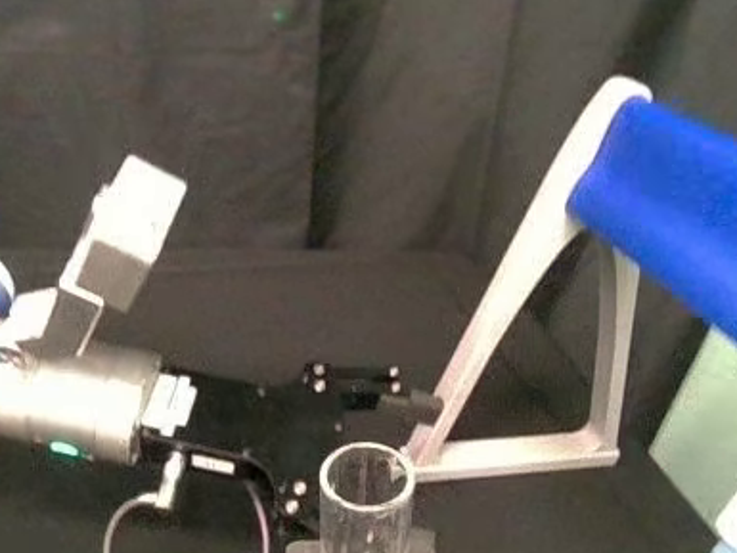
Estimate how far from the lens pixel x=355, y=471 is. Around 13.2cm
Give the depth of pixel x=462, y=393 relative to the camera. Around 49.4cm
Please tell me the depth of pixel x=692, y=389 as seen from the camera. Around 94.8cm
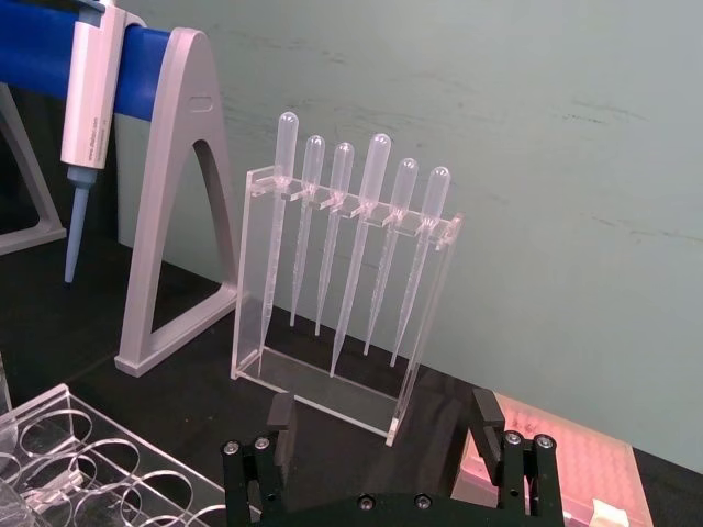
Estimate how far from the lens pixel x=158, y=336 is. Around 41.0cm
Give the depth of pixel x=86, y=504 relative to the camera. Around 26.2cm
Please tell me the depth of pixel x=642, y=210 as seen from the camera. Around 59.1cm
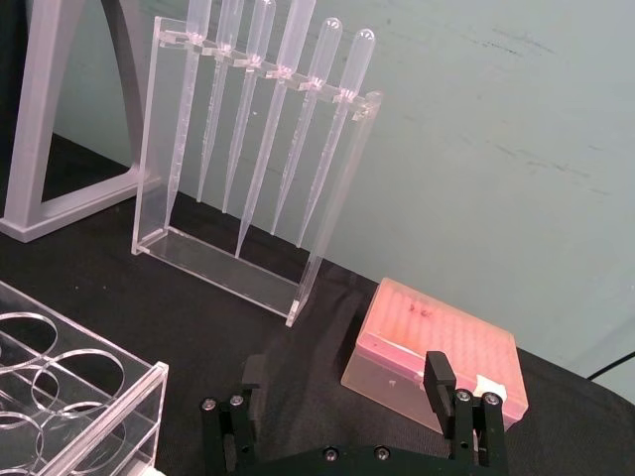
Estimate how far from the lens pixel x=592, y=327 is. Around 68.2cm
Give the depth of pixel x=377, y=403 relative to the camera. Around 29.0cm
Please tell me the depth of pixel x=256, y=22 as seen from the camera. Around 25.6cm
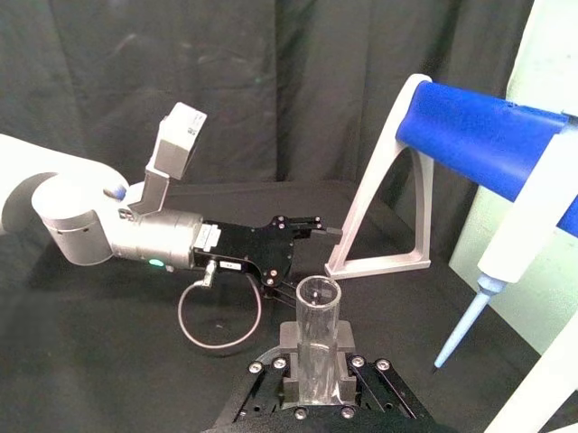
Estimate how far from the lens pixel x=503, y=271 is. Around 24.7cm
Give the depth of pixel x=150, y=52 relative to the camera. Around 64.7cm
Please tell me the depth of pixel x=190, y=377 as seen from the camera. Around 35.4cm
